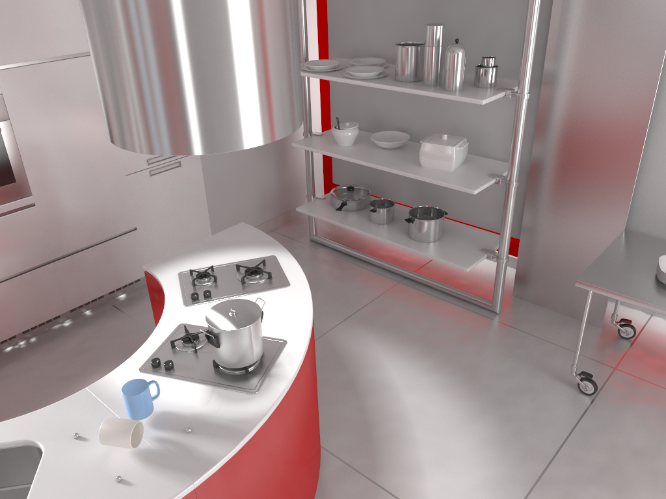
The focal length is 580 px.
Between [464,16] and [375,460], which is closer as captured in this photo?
[375,460]

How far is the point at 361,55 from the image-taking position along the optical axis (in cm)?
415

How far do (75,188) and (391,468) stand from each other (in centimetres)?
250

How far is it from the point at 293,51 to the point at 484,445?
6.79 ft

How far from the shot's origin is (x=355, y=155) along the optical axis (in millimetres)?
3848

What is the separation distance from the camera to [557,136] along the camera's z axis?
3.34m

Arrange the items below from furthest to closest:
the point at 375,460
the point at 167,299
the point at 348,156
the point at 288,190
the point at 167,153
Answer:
1. the point at 288,190
2. the point at 348,156
3. the point at 375,460
4. the point at 167,299
5. the point at 167,153

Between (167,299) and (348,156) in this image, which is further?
(348,156)

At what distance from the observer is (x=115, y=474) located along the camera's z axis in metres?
1.63

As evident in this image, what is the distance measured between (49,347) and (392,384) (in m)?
2.14

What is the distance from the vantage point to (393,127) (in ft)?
13.8

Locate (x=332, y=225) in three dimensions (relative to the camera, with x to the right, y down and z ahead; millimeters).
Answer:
(-9, -213, 5046)

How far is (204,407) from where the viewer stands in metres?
1.85

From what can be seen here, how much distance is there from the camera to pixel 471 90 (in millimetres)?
3211

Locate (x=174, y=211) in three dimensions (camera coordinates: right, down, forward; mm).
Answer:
(-1152, -277, 4195)

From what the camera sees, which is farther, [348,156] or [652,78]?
[348,156]

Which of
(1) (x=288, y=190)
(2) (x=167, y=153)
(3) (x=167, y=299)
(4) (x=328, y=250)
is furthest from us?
(1) (x=288, y=190)

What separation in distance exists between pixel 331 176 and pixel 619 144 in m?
2.64

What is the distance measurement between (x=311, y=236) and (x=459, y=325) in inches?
61.7

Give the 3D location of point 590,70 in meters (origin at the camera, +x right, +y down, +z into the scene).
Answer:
(1.38, -0.96, 3.09)

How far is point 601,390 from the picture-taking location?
3.12 m

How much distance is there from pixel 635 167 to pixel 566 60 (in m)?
0.69

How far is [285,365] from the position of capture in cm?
202
